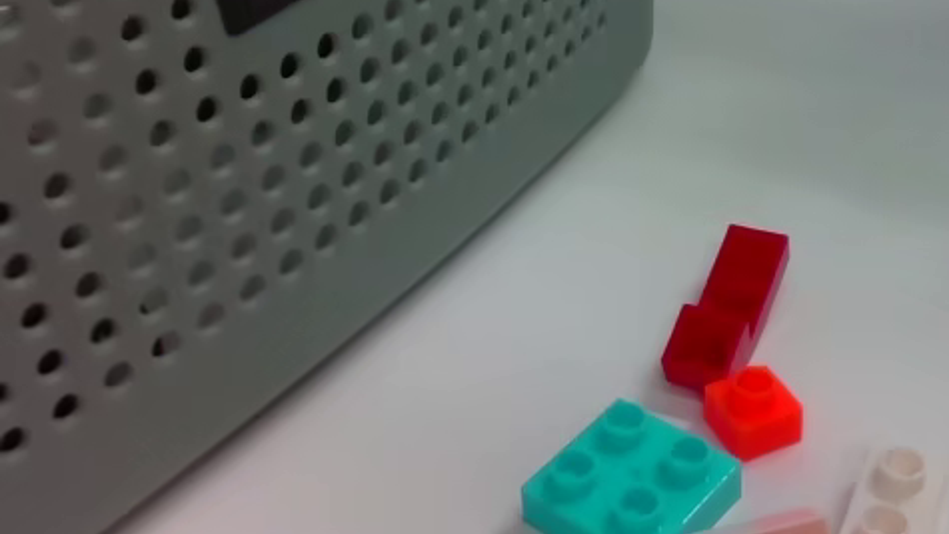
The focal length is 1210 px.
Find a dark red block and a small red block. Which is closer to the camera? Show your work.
Dark red block: at (744, 281), depth ~ 28.7 cm
Small red block: at (752, 411), depth ~ 25.3 cm
Depths: 25.3 < 28.7
Closer to the camera: small red block
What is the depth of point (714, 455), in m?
0.239
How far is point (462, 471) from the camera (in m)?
0.253
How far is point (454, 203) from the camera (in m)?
0.300
